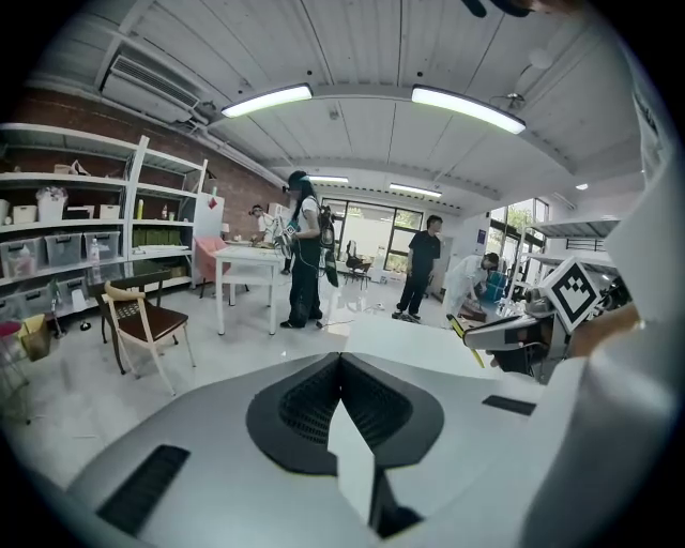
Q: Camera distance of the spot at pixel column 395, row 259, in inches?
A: 189.0 in.
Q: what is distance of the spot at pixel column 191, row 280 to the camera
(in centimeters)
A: 198.5 cm.
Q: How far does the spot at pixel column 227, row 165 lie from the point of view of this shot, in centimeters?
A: 258.5 cm.
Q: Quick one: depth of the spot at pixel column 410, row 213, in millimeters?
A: 4443 mm.
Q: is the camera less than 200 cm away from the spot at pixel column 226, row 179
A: No.
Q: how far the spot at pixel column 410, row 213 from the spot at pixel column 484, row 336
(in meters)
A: 5.088 m.
